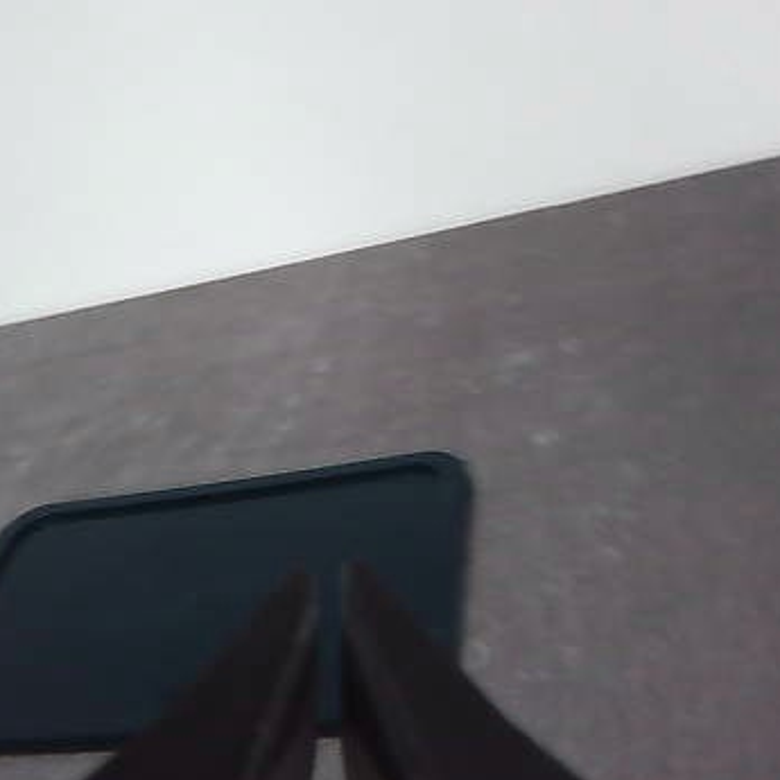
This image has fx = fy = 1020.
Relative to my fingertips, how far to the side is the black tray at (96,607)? Left 111 mm
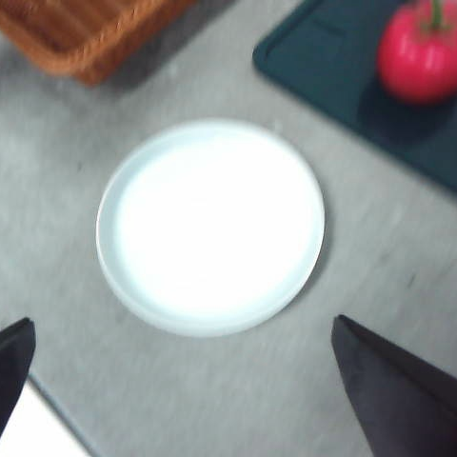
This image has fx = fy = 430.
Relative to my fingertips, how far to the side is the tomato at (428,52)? Right 181 mm
